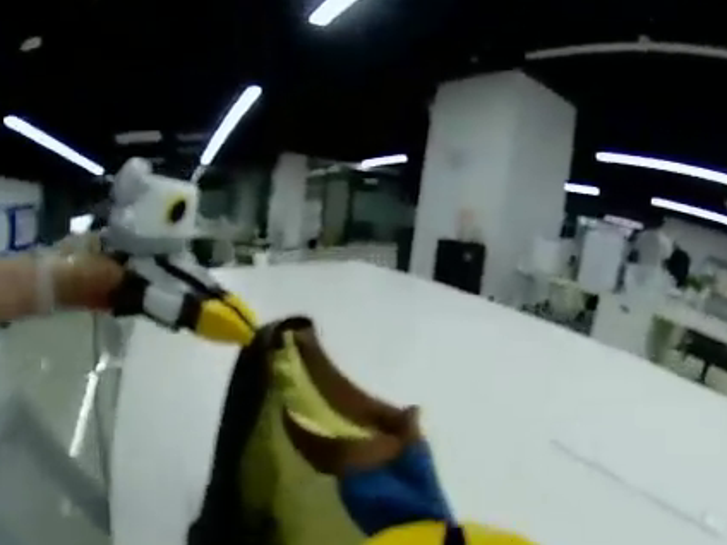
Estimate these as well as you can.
<question>Find which of pixel x=628, y=216 and the pillar at x=491, y=185 lies farther from the camera.</question>
<answer>Looks like pixel x=628, y=216.</answer>
<question>the camera and pixel x=352, y=477 less than 17 cm apart?</question>
<answer>Yes.</answer>
<question>How far back from the lens is pixel x=647, y=290?</question>
<answer>Looks like 180 cm.</answer>
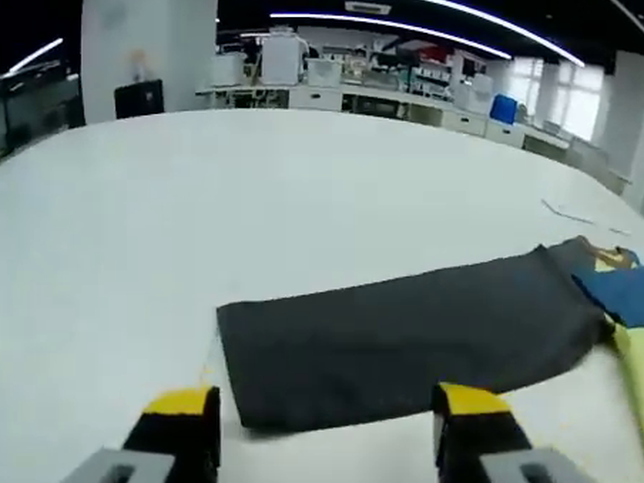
<question>Find which of pixel x=90, y=412 and the dark grey cloth at x=409, y=335 lies farther from the camera.</question>
<answer>Looks like the dark grey cloth at x=409, y=335.</answer>
<question>the camera and pixel x=268, y=67 less than 380 cm apart?</question>
<answer>Yes.</answer>
<question>How far back from the lens is pixel x=148, y=53?</question>
<answer>Looks like 168 cm.</answer>
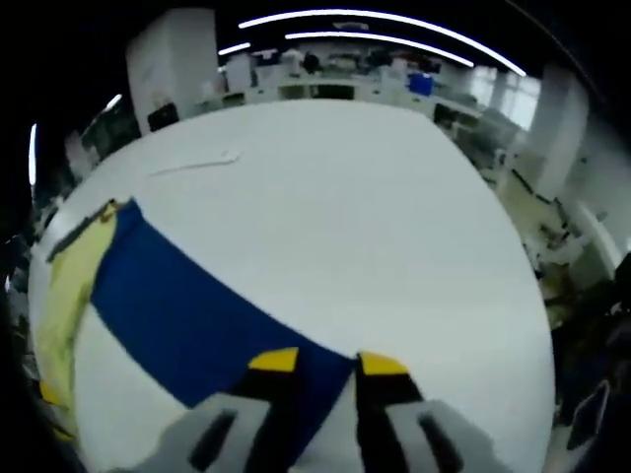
<question>Find which of the tabletop at x=376, y=227 and pixel x=341, y=305 lies farther from the camera.</question>
<answer>Looks like the tabletop at x=376, y=227.</answer>
<question>the camera and pixel x=340, y=328 less than 30 cm apart?</question>
<answer>Yes.</answer>
<question>How far back from the lens is pixel x=237, y=338?</question>
<answer>Looks like 13 cm.</answer>
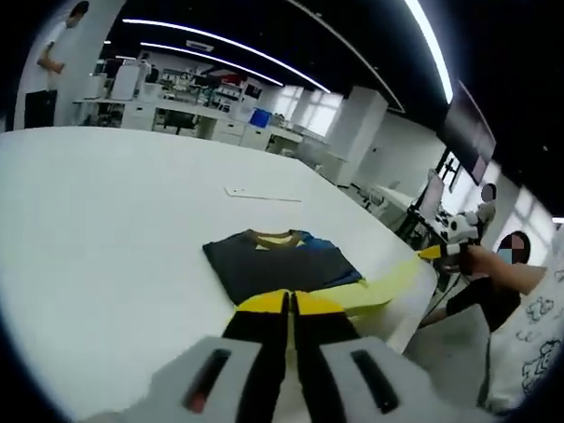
<question>Find which of pixel x=253, y=275 and pixel x=397, y=170 lies farther from the camera.</question>
<answer>Looks like pixel x=397, y=170.</answer>
<question>the camera and pixel x=153, y=143 less than 40 cm apart?</question>
<answer>No.</answer>
<question>How far back from the lens is pixel x=259, y=314?</question>
<answer>Looks like 9 cm.</answer>
